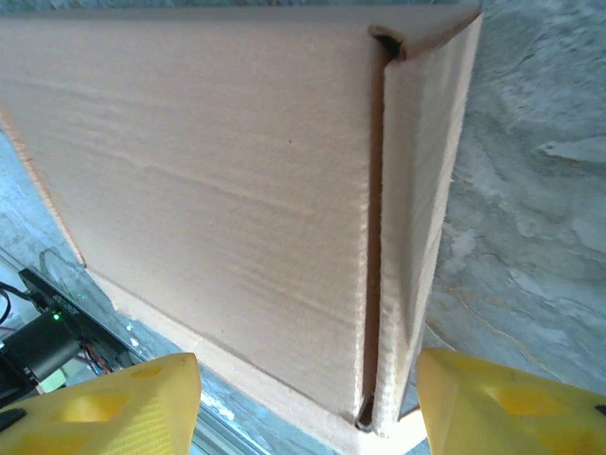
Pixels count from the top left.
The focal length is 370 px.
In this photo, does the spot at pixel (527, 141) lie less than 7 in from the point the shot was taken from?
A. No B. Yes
B. Yes
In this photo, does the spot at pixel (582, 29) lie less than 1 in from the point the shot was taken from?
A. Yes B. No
B. No
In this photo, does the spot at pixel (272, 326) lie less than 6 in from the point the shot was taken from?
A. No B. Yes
B. Yes
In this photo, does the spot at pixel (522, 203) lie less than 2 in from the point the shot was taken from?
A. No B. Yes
A. No
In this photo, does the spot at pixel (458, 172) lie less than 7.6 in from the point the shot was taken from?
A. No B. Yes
B. Yes
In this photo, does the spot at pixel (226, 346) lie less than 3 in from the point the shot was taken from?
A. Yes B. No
B. No
